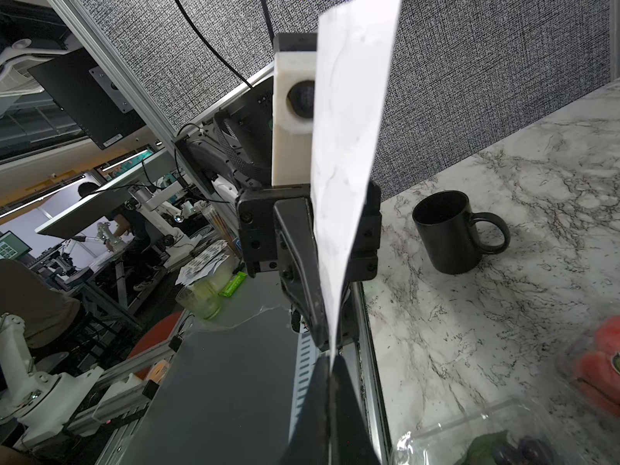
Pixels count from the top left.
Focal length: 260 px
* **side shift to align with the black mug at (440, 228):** 159 millimetres to the right
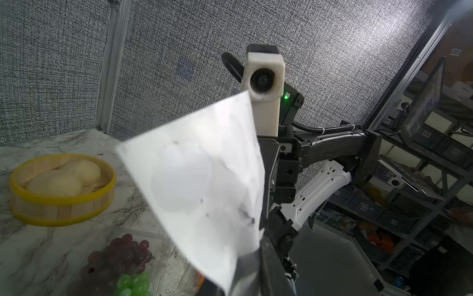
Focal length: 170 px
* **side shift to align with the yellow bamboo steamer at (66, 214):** 345 millimetres to the left
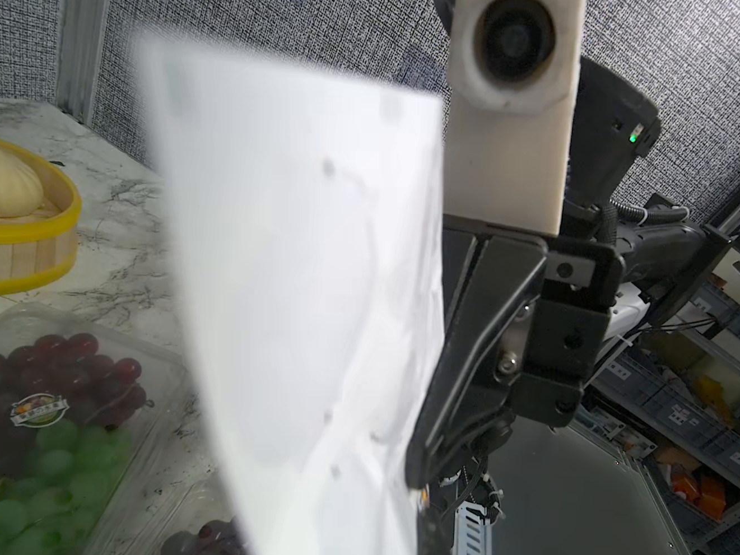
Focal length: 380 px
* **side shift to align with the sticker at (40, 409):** 219 millimetres to the left
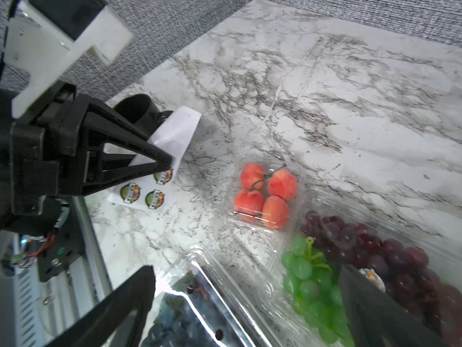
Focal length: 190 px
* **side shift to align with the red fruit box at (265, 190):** 24 millimetres to the right
